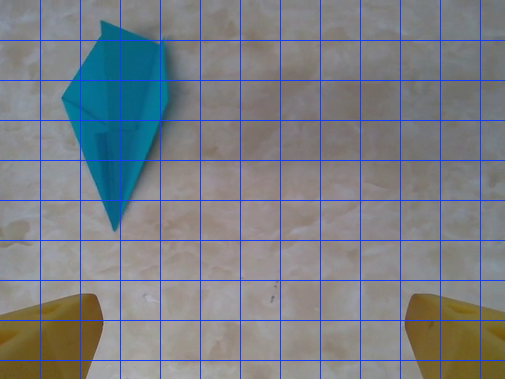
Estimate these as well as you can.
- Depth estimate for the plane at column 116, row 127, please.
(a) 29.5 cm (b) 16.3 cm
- a
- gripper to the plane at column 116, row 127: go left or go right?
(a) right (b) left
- b
